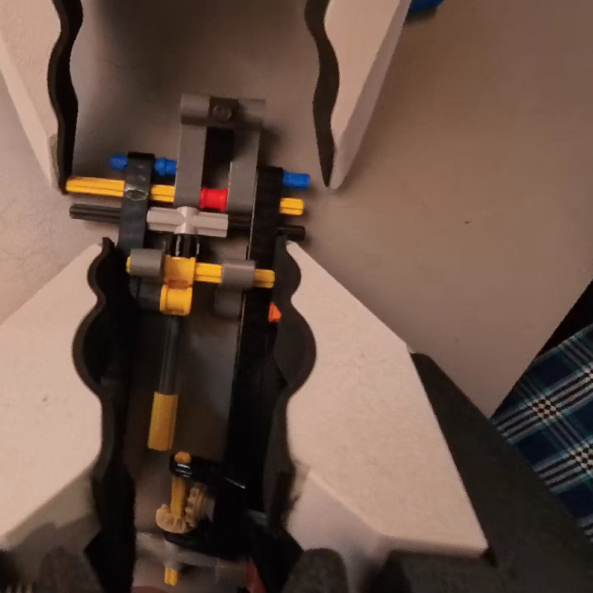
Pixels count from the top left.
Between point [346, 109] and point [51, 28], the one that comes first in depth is point [51, 28].
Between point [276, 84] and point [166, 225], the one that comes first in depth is point [166, 225].
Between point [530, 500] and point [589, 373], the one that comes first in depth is point [530, 500].
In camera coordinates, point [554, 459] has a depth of 19.6 centimetres.
